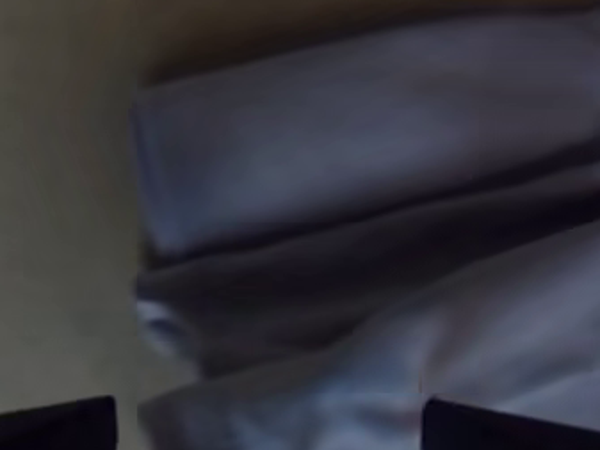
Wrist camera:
Prompt: What is the distance between the camera and the surface at 454,54 in cm? Just the number.
Response: 16.6

Prompt: Find the depth of the surface at 121,315. Measure in cm. Just the number.
Response: 15.7

Prompt: What distance is the surface at 323,61 from the camera at in cm? Just the number.
Response: 15.7

Prompt: Give me the depth of the surface at 9,216. Measure in cm. Just the number.
Response: 15.4

Prompt: Depth to the surface at 77,143, please. Measure in cm. Just the number.
Response: 15.8

Prompt: Estimate depth: the surface at 495,16. Measure in cm. Just the number.
Response: 17.5

